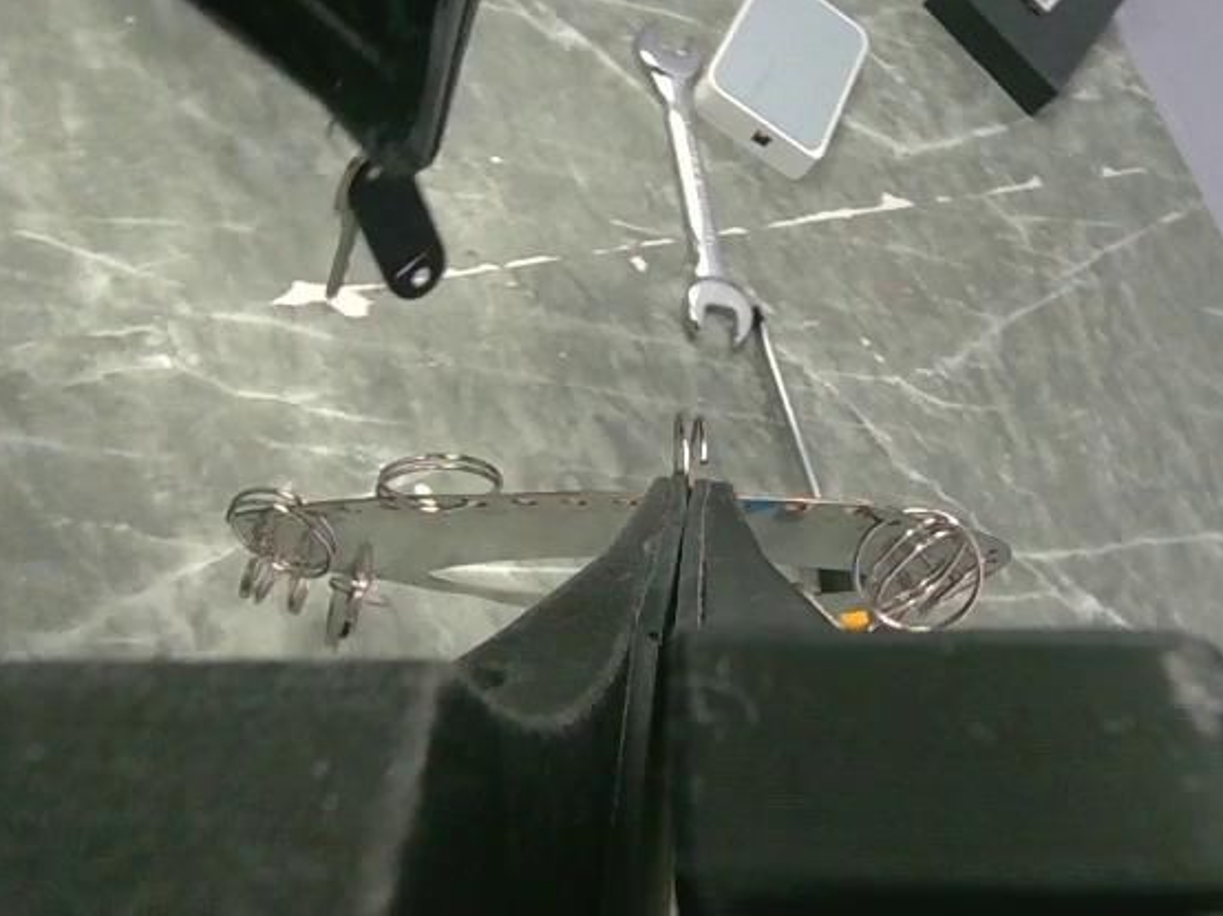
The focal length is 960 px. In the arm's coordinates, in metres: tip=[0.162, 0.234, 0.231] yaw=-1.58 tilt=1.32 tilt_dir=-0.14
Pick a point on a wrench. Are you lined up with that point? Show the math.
Wrench: pixel (672, 67)
Where the gripper would land if lowered straight down: (435, 669)
Error right in the picture ≈ 0.077 m
Error up in the picture ≈ 0.294 m
Picture right, in the arm's axes = (cos(yaw), sin(yaw)) = (cos(-1.58), sin(-1.58)) = (-0.009, -1.000)
Picture up, in the arm's axes = (-sin(yaw), cos(yaw)) = (1.000, -0.009)
Move = error right · picture right + error up · picture up = 0.077 · (-0.009, -1.000) + 0.294 · (1.000, -0.009) = (0.293, -0.080) m
New position = tip + move = (0.162, 0.234) + (0.293, -0.080) = (0.455, 0.154) m
Length of the move = √(0.293² + (-0.080)²) = 0.304 m
Lined up (within 0.02 m)? 0.304 ≥ 0.02, so no
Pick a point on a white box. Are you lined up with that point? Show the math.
White box: pixel (775, 82)
Where the gripper would land if lowered straight down: (435, 669)
Error right in the picture ≈ 0.126 m
Error up in the picture ≈ 0.289 m
Picture right, in the arm's axes = (cos(yaw), sin(yaw)) = (cos(-1.58), sin(-1.58)) = (-0.009, -1.000)
Picture up, in the arm's axes = (-sin(yaw), cos(yaw)) = (1.000, -0.009)
Move = error right · picture right + error up · picture up = 0.126 · (-0.009, -1.000) + 0.289 · (1.000, -0.009) = (0.288, -0.129) m
New position = tip + move = (0.162, 0.234) + (0.288, -0.129) = (0.450, 0.105) m
Length of the move = √(0.288² + (-0.129)²) = 0.316 m
Lined up (within 0.02 m)? 0.316 ≥ 0.02, so no
